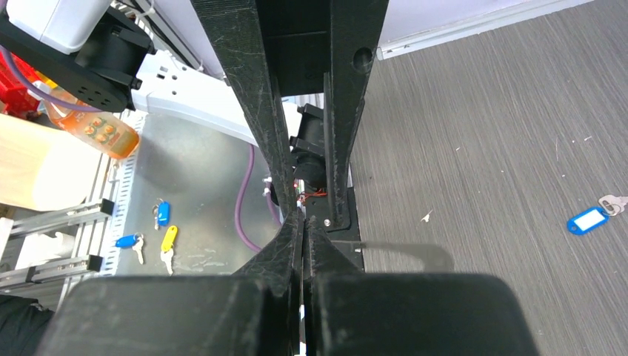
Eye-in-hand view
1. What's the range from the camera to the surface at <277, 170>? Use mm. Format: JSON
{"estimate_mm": 142}
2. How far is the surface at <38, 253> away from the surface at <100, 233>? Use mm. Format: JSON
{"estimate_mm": 166}
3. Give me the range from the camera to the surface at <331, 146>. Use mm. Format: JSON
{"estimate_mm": 143}
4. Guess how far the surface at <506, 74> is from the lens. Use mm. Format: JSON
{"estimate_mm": 515}
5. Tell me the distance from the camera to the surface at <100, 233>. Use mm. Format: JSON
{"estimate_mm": 645}
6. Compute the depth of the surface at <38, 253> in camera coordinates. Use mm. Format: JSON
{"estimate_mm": 678}
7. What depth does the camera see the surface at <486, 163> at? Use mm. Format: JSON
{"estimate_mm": 469}
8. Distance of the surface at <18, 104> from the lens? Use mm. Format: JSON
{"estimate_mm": 2169}
